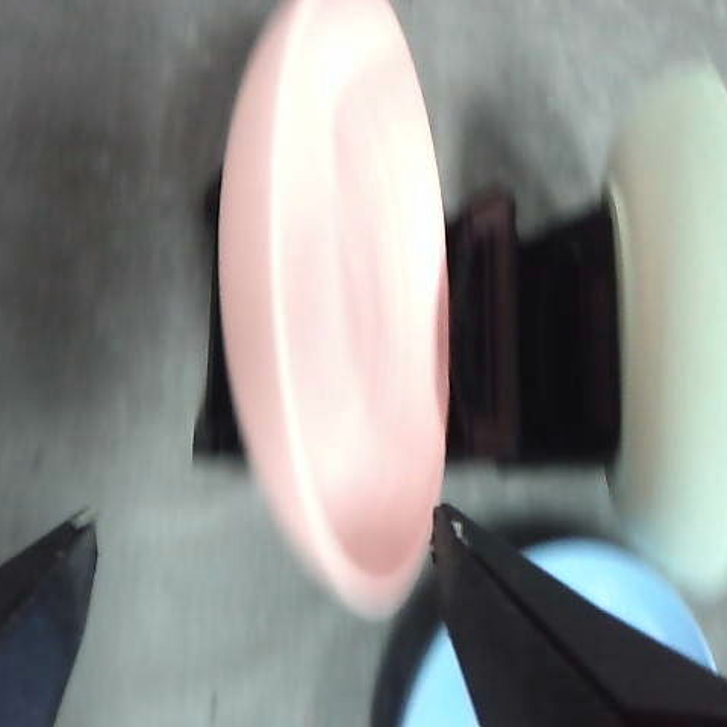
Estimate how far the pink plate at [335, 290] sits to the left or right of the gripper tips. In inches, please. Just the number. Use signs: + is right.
+1.0

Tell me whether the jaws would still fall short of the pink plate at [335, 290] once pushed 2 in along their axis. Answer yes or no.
yes

